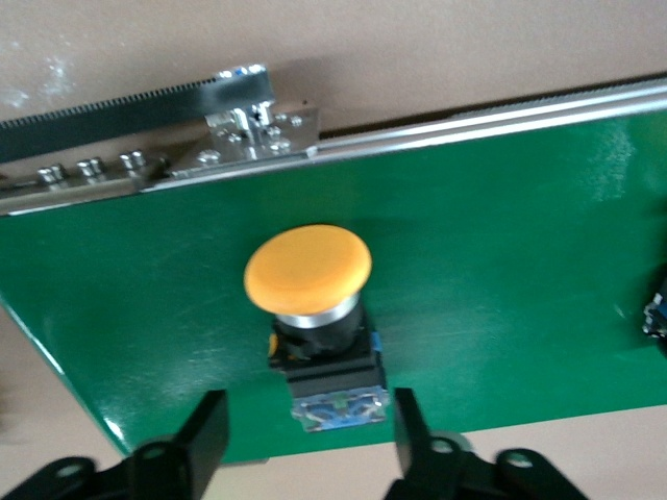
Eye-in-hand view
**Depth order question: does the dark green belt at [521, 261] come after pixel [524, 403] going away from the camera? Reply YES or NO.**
NO

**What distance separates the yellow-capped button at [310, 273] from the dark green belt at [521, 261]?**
about 79 millimetres

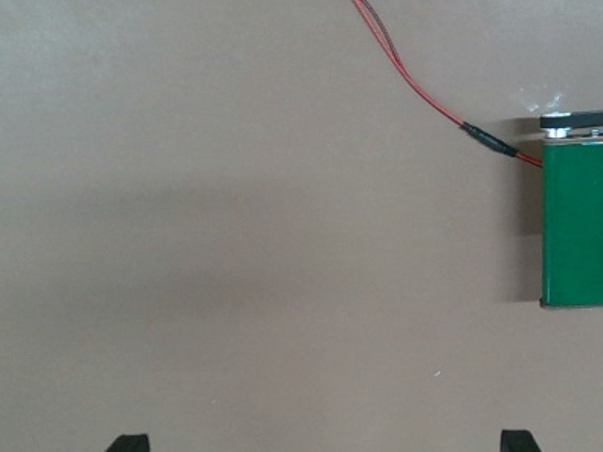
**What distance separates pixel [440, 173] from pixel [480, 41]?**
about 129 millimetres

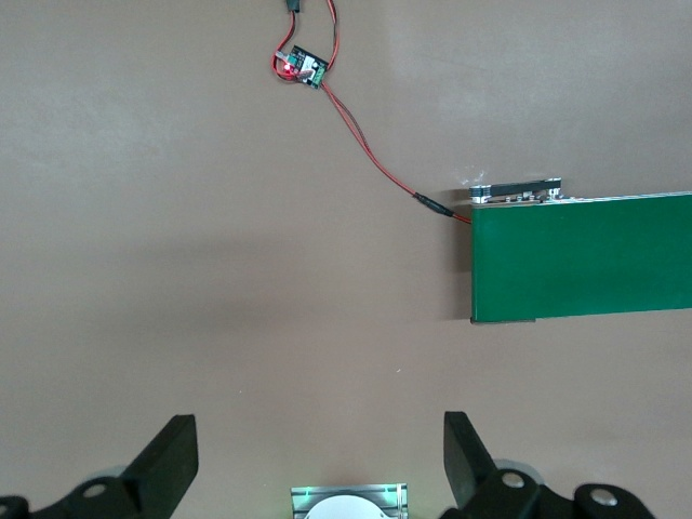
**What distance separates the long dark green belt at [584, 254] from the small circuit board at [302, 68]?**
about 422 millimetres

